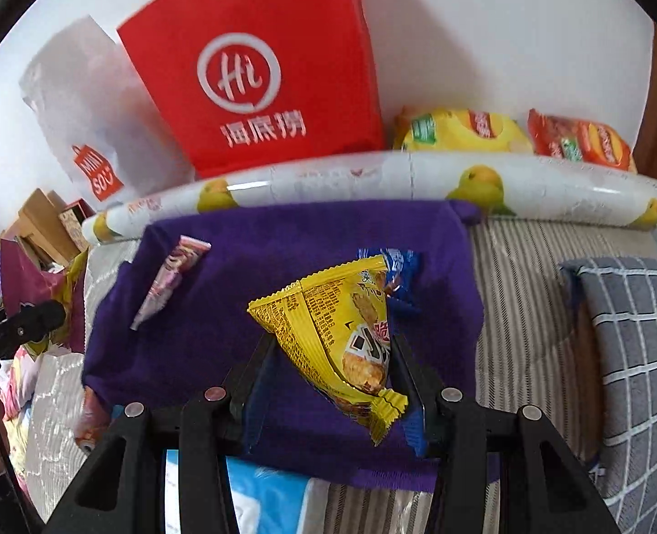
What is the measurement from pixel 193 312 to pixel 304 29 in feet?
0.882

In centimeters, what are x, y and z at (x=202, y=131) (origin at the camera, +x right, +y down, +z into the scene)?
(-13.9, -14.9, 26.1)

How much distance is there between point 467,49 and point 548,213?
21.7 cm

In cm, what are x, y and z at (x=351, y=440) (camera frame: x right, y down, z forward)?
(1.4, 11.2, 15.6)

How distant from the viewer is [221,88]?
0.698 ft

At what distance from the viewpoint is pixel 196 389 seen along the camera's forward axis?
198 mm

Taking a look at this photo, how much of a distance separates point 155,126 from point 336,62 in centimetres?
24.2

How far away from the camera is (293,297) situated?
0.353 ft

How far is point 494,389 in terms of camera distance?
157 mm

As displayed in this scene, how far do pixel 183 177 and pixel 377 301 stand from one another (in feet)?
1.108

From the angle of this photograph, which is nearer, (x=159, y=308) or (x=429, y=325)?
(x=429, y=325)

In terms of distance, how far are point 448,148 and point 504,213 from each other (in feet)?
0.291

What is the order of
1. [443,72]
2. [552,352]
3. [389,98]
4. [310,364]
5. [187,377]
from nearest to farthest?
1. [310,364]
2. [552,352]
3. [187,377]
4. [443,72]
5. [389,98]

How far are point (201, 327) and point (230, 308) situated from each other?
33mm

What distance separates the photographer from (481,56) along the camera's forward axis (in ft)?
0.759

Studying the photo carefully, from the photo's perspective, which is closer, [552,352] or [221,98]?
[552,352]

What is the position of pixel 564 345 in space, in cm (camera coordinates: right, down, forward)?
(18.6, 6.1, 15.6)

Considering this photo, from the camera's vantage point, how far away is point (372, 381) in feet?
0.268

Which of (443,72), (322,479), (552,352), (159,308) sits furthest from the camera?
(443,72)

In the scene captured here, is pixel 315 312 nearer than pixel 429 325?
Yes

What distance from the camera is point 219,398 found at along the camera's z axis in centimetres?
7.1

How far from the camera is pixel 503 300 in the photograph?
0.194 meters

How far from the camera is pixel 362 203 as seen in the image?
0.771ft
